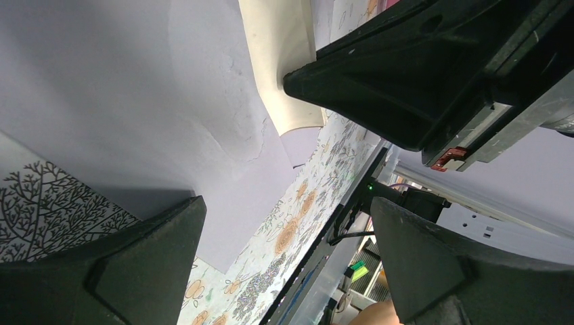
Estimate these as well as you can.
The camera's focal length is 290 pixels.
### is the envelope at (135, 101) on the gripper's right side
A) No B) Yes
A) No

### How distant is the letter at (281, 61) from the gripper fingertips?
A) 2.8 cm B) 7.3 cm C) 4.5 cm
B) 7.3 cm

